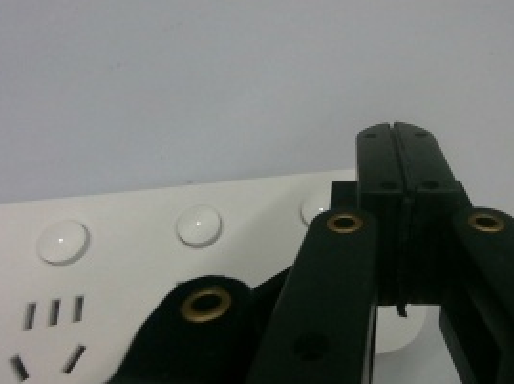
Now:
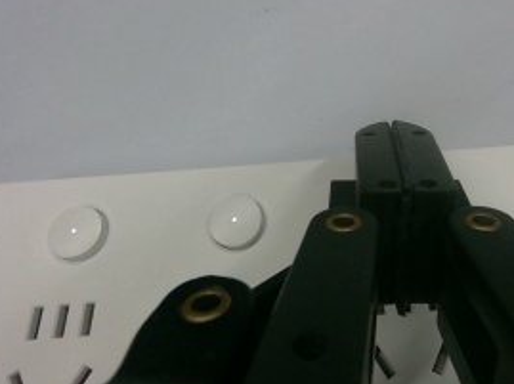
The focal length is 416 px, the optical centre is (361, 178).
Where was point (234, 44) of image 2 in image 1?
[86, 92]
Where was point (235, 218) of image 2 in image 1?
[63, 239]
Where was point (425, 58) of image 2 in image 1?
[257, 104]
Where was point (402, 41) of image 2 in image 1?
[239, 89]
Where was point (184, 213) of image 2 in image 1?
[15, 238]
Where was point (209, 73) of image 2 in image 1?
[60, 117]
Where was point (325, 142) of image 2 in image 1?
[166, 175]
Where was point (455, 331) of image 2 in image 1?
on the gripper
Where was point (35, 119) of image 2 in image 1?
out of view
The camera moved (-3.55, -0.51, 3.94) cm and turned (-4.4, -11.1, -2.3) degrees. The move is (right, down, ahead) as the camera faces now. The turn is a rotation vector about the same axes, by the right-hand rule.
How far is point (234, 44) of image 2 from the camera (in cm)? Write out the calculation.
Same point in image 1: (86, 92)
Lens distortion: small
Without the rotation = (86, 92) rotated by (4.4, 11.1, 2.3) degrees = (190, 60)
Shift in x = 190 - 234 = -44 px
Pixels from centre = 190 - 361 = -171 px
Depth = (focal length × move right - pixels from centre × move ahead) / shift = (416 × (-3.55) - (-171) × 3.94) / (-44) = (-1476.8 - (-673.74)) / (-44) = -803.06 / (-44) = 18.3 cm
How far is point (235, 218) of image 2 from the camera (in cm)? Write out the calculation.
Same point in image 1: (63, 239)
Lens distortion: small
Without the rotation = (63, 239) rotated by (4.4, 11.1, 2.3) degrees = (171, 193)
Shift in x = 171 - 235 = -64 px
Pixels from centre = 171 - 361 = -190 px
Depth = (focal length × move right - pixels from centre × move ahead) / shift = (416 × (-3.55) - (-190) × 3.94) / (-64) = (-1476.8 - (-748.6)) / (-64) = -728.2 / (-64) = 11.4 cm
